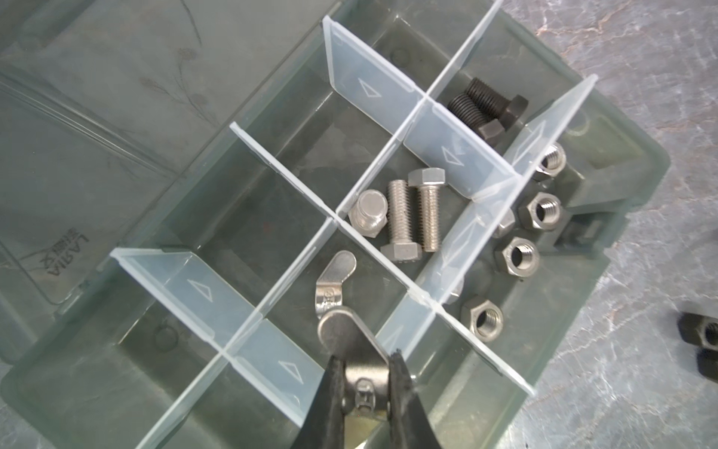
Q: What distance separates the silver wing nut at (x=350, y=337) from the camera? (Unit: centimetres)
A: 9.4 centimetres
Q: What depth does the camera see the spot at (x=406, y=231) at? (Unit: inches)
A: 6.1 inches
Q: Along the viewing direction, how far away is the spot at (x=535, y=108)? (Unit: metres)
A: 0.166 metres
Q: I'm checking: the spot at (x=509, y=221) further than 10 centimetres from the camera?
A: Yes
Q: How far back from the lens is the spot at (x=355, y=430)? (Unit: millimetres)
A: 90 millimetres
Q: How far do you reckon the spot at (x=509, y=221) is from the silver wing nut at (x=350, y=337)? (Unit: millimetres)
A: 120 millimetres
